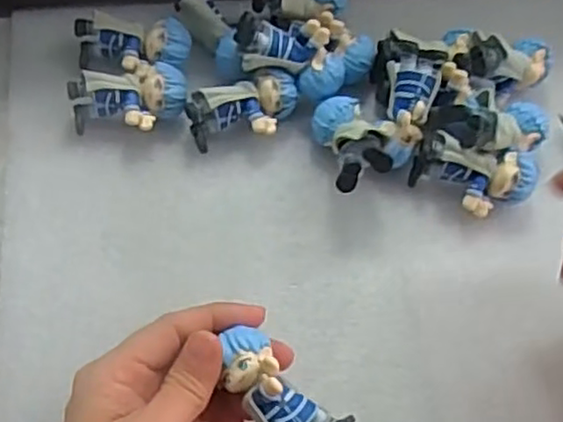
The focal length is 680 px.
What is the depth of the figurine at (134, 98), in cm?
36.8
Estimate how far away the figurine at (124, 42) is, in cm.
38.1
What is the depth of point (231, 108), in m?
0.35
